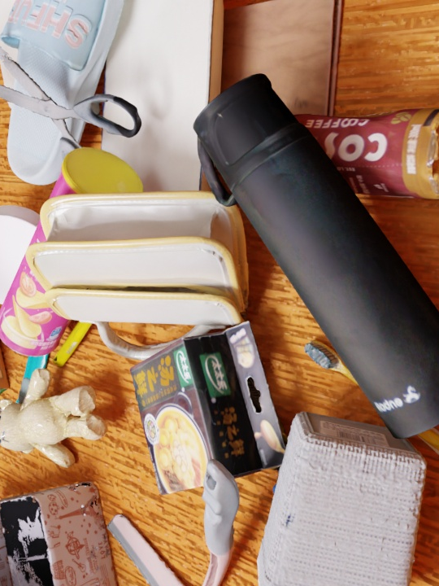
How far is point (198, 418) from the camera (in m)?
0.576
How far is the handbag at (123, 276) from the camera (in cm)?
60.7
